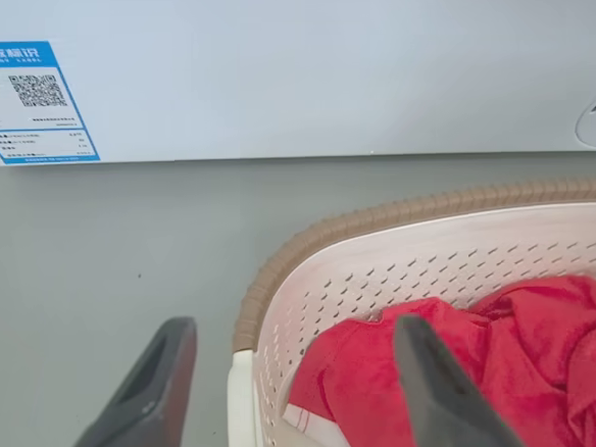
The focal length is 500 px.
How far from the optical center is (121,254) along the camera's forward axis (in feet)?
1.21

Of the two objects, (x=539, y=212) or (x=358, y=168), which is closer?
(x=539, y=212)

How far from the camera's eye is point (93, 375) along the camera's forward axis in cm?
33.2

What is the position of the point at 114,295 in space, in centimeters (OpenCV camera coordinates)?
(-13.2, 5.2, 35.6)

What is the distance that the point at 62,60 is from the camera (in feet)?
0.94

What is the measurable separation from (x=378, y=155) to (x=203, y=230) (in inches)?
6.11

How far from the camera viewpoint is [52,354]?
336 mm

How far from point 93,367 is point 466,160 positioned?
1.083 ft

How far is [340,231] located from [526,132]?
0.23 m

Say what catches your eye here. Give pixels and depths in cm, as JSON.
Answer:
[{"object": "washer", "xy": [316, 26], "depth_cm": 27.6}]

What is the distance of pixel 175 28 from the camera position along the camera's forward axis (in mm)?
271

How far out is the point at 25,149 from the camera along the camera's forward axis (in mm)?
355

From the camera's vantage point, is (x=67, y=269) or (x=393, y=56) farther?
(x=67, y=269)

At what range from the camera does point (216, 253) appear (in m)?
0.38

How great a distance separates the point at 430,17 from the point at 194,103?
0.15 meters

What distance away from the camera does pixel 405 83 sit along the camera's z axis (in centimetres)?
32.4

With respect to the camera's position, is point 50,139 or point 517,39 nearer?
point 517,39

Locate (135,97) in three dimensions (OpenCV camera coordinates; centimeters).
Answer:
(-10.3, -7.9, 31.9)
